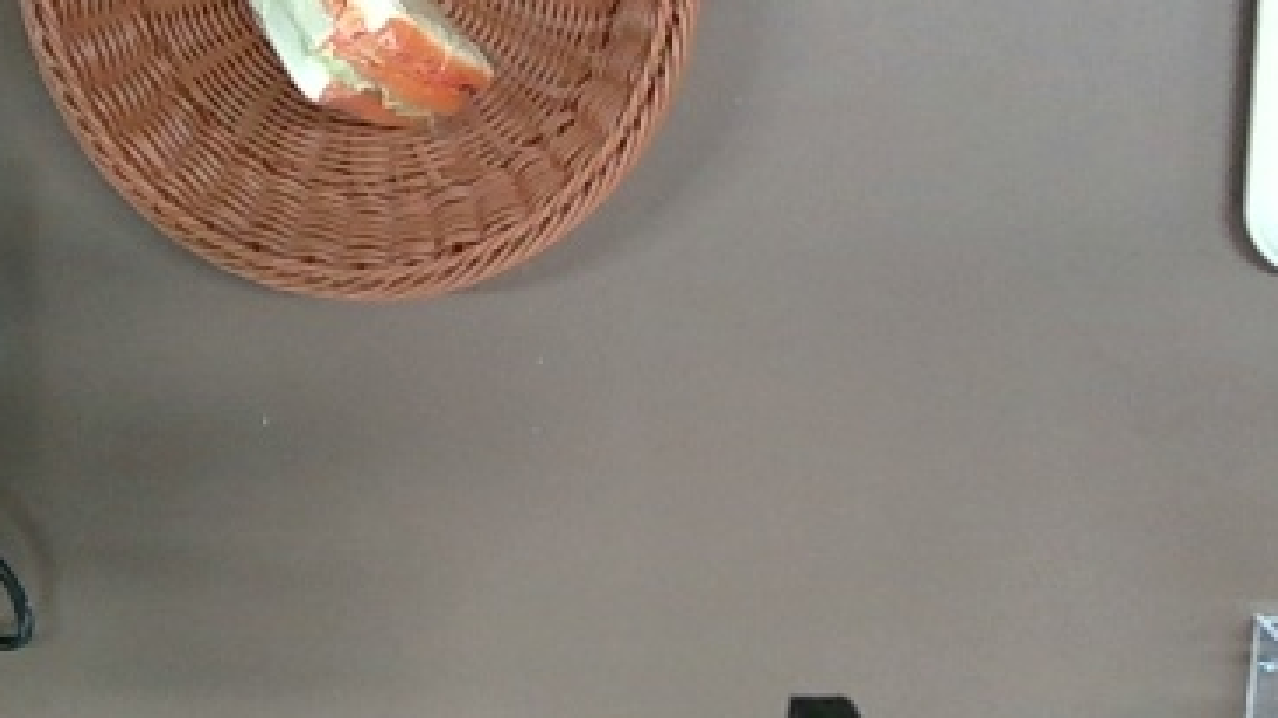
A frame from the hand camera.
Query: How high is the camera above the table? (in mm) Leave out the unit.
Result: 629
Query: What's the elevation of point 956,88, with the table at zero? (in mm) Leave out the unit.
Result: 0
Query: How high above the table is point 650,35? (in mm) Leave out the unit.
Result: 46
